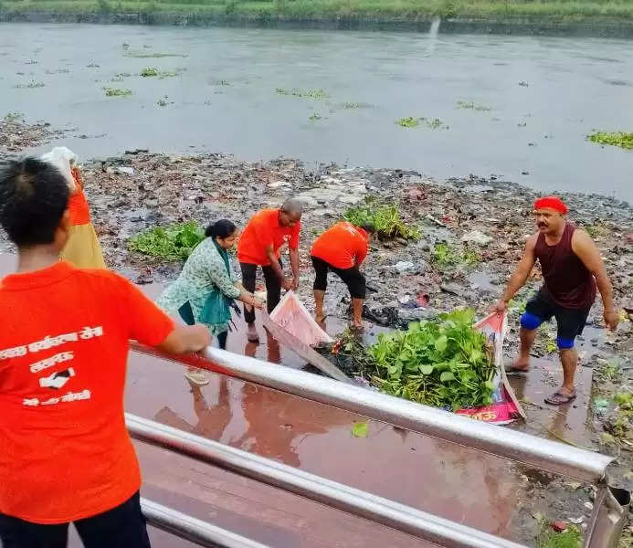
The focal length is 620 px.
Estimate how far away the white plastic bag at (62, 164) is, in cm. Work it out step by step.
Edge pixels: (42, 154), (75, 188)
Physical size ≈ 34.0 cm
Size in pixels = √((75 − 42)² + (188 − 154)²) = 47 px
Depth = focal length × physical size ÷ size in pixels = 620 × 34.0 ÷ 47 = 448.5 cm
